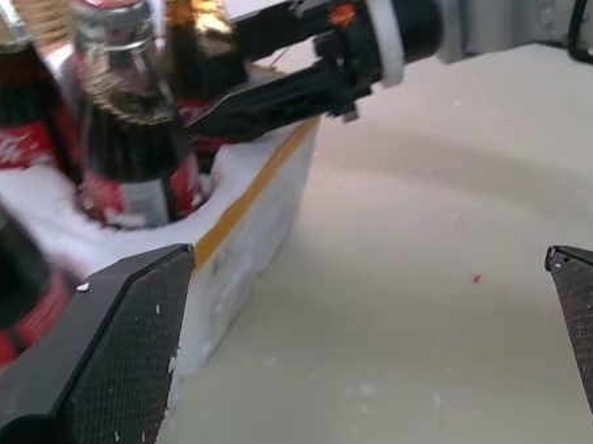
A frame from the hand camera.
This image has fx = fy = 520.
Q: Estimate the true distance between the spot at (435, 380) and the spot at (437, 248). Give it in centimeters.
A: 10.3 cm
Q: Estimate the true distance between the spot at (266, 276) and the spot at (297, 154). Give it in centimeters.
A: 8.3 cm
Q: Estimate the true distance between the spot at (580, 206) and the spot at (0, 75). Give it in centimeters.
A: 39.5 cm
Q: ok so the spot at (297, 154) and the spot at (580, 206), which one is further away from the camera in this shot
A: The spot at (580, 206)
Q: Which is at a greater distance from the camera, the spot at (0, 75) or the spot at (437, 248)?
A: The spot at (437, 248)
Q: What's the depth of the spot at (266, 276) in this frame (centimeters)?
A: 33.2 cm
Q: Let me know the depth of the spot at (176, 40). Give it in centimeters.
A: 26.4 cm
